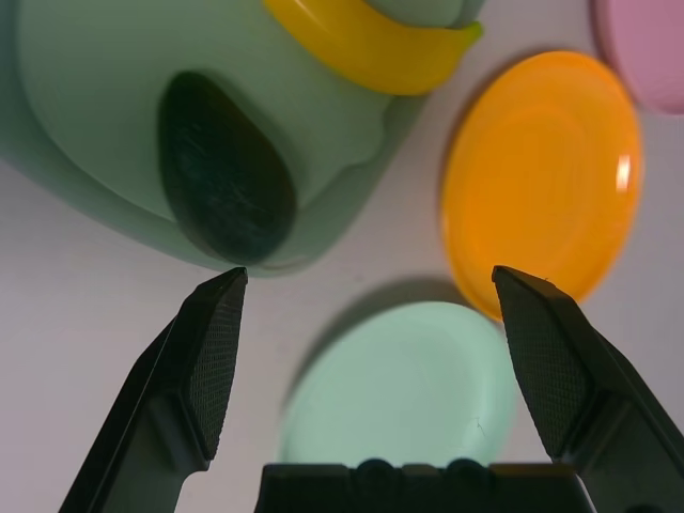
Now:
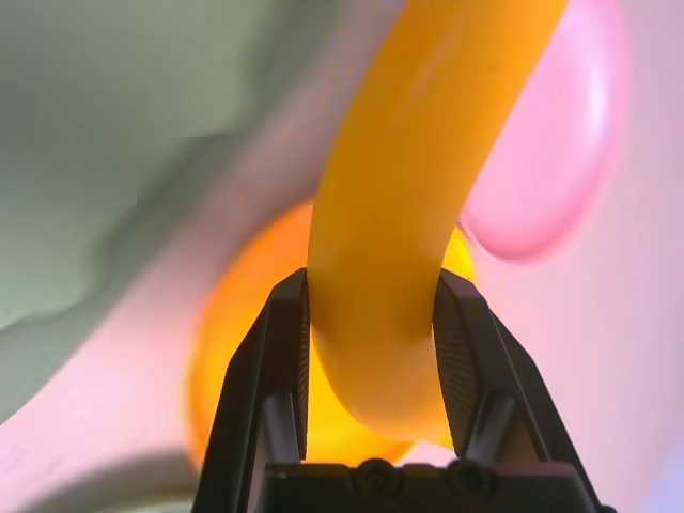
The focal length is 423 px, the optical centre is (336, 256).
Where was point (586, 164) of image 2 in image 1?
out of view
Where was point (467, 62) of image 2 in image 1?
out of view
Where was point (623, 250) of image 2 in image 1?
out of view
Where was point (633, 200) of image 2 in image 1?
out of view
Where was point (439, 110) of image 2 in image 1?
out of view
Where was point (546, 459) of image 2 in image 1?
on the gripper
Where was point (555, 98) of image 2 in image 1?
out of view
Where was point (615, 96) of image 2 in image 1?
out of view
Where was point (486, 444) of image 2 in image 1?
on the gripper
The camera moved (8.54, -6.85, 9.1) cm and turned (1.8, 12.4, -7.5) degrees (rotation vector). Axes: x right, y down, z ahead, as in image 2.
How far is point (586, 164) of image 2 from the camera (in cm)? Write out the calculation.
In image 1: out of view, so can't triangulate
Depth by eye: about 29.8 cm
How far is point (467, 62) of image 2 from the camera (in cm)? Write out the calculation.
In image 1: out of view, so can't triangulate
Depth by eye: about 8.9 cm
